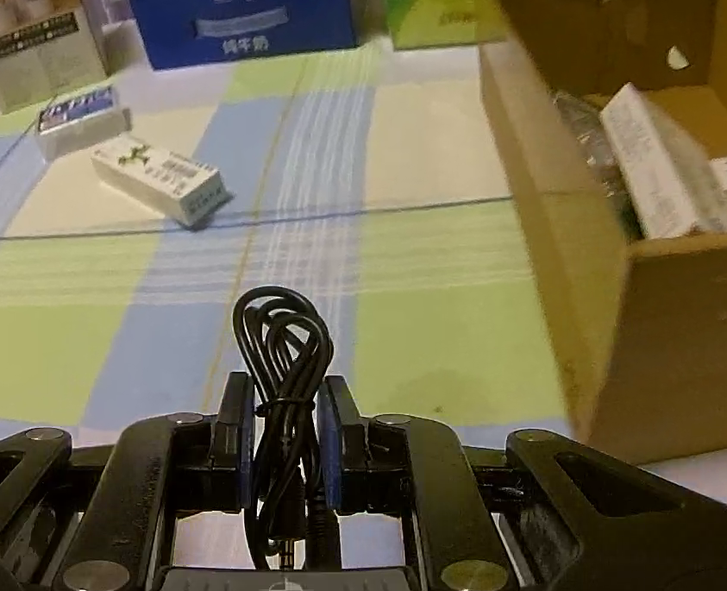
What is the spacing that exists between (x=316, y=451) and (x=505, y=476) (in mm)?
48

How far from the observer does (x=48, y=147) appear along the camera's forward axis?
0.539 m

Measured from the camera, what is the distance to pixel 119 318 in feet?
1.281

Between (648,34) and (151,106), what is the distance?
18.38 inches

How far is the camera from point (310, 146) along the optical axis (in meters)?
0.502

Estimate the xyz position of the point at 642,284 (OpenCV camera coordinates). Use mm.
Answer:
(90, -2, 194)

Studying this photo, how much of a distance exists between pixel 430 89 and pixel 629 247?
0.394 meters

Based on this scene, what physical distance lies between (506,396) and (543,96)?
0.475 ft

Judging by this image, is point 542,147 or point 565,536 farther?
point 542,147

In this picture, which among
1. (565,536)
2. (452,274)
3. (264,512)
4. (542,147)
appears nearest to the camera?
(565,536)

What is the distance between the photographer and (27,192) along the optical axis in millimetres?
513

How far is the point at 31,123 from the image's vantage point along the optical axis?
609 millimetres

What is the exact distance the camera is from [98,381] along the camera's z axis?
13.85 inches

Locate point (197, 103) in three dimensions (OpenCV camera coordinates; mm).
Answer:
(-157, -182, 581)

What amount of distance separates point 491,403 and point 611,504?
0.785ft

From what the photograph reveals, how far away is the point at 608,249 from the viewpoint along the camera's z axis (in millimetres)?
207

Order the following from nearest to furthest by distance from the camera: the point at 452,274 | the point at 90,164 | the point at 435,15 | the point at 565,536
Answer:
the point at 565,536 → the point at 452,274 → the point at 90,164 → the point at 435,15

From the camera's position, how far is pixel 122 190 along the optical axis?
19.34 inches

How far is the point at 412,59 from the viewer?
588 millimetres

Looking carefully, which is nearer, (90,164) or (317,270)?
(317,270)

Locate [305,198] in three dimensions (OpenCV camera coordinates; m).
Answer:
(-0.041, -0.069, 0.455)

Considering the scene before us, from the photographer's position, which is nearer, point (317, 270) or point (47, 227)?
point (317, 270)

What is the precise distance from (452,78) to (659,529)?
53.5 cm
